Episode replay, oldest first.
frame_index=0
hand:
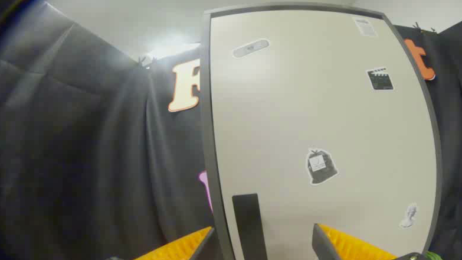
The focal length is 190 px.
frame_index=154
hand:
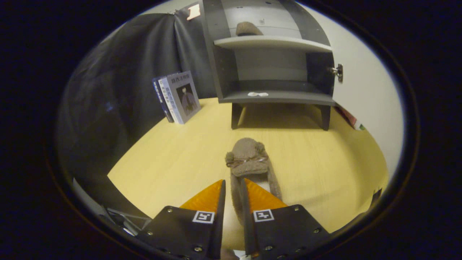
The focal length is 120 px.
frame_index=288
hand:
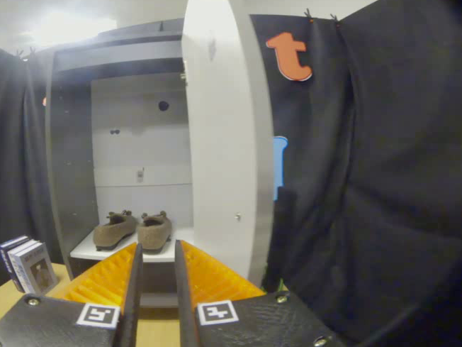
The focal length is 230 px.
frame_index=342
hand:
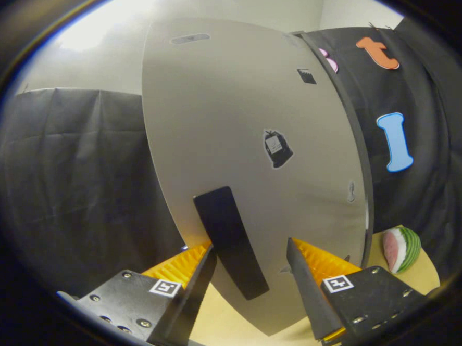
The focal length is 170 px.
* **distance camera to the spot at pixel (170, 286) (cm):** 7
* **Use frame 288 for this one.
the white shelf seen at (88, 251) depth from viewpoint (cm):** 49
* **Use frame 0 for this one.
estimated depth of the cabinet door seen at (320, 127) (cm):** 22
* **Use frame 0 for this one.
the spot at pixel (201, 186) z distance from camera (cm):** 92
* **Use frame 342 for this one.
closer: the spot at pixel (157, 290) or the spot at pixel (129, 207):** spot at pixel (157, 290)
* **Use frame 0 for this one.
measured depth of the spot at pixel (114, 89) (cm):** 92
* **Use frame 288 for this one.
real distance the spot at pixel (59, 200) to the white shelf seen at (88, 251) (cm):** 18
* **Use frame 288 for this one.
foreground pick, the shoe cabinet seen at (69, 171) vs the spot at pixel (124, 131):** shoe cabinet seen at (69, 171)
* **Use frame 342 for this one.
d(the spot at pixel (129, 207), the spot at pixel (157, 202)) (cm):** 18
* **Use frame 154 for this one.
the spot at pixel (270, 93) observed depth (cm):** 31
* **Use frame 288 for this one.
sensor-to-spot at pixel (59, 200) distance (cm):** 43
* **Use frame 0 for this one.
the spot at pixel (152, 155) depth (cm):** 96
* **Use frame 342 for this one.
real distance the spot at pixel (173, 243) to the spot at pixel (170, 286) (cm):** 94
